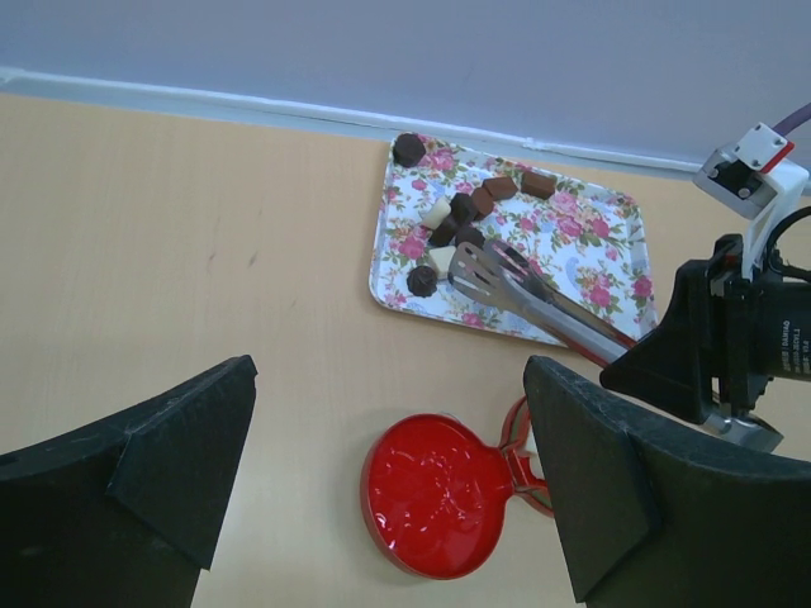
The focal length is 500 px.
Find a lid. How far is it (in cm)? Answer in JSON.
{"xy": [435, 487], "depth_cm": 35.4}
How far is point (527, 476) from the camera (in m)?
0.370
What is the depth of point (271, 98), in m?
0.517
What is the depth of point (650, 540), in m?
0.077
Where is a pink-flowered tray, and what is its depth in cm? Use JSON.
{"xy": [581, 237], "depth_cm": 53.4}
